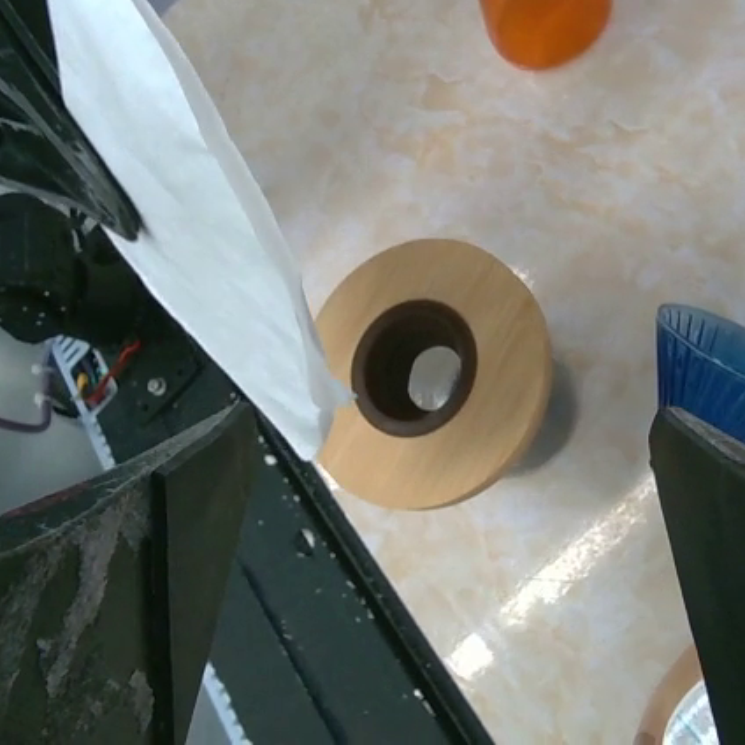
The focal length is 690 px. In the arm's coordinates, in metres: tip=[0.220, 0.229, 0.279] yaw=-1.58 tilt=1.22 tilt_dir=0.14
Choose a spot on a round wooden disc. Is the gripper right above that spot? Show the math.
Round wooden disc: at (438, 468)
Where the gripper would land: (636, 504)
Gap right in the image ≈ -0.059 m
Gap up in the image ≈ 0.006 m
Image right, in the arm's axes = (cos(yaw), sin(yaw)) = (cos(-1.58), sin(-1.58)) = (-0.009, -1.000)
Image up, in the arm's axes = (-sin(yaw), cos(yaw)) = (1.000, -0.009)
Move = gap right × image right + gap up × image up = -0.059 × (-0.009, -1.000) + 0.006 × (1.000, -0.009) = (0.007, 0.059) m
New position = tip + move = (0.220, 0.229) + (0.007, 0.059) = (0.227, 0.288) m
Length of the move = √(0.007² + 0.059²) = 0.059 m
Lined up (within 0.02 m)? 0.059 ≥ 0.02, so no
